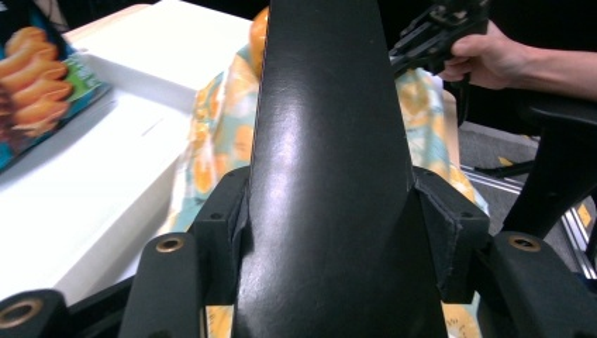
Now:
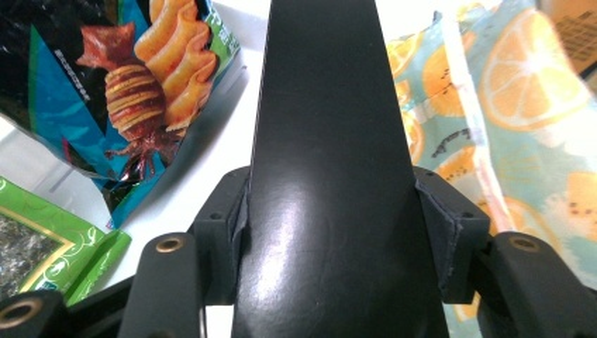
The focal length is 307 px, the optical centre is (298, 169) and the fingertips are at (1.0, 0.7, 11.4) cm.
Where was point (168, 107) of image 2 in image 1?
[16, 112]
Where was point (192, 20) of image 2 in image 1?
[50, 59]
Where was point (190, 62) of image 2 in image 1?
[43, 85]
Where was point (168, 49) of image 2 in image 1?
[21, 74]
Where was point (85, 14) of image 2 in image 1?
out of view
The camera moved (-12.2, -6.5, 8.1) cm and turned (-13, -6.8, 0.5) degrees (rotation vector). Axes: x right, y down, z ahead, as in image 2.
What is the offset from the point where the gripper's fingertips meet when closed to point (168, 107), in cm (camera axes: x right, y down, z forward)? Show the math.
In image 1: (16, 112)
Lens distortion: small
Corrected for the turn = (16, 112) rotated by (13, 6.8, -0.5) degrees = (61, 47)
Parallax in x = 61 - 168 = -107 px
Pixels from centre = 61 - 298 = -237 px
Depth = (focal length · move right - pixels from centre · move ahead) / parallax = (307 · (-12.2) - (-237) · 8.1) / (-107) = (-3745.4 - (-1919.7)) / (-107) = -1825.7 / (-107) = 17.1 cm
Right of the camera = (x - centre x) · depth / focal length = (168 - 298) · 17.1 / 307 = -7.2 cm
Down from the camera = (y - centre y) · depth / focal length = (107 - 169) · 17.1 / 307 = -3.5 cm
From the fingertips = (right, down, depth) - fingertips = (-7.2, -3.5, 17.1) - (1.0, 0.7, 11.4) = (-8.2, -4.2, 5.7) cm
Between the fingers? no
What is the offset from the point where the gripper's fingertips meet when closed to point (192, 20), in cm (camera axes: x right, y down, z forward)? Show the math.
In image 1: (50, 59)
Lens distortion: small
Corrected for the turn = (50, 59) rotated by (13, 6.8, -0.5) degrees = (81, -12)
Parallax in x = 81 - 192 = -111 px
Pixels from centre = 81 - 298 = -217 px
Depth = (focal length · move right - pixels from centre · move ahead) / parallax = (307 · (-12.2) - (-217) · 8.1) / (-111) = (-3745.4 - (-1757.7)) / (-111) = -1987.7 / (-111) = 17.9 cm
Right of the camera ≈ -6.3 cm
Down from the camera ≈ -8.8 cm
From the fingertips = (right, down, depth) - fingertips = (-6.3, -8.8, 17.9) - (1.0, 0.7, 11.4) = (-7.3, -9.5, 6.5) cm
Between the fingers? no
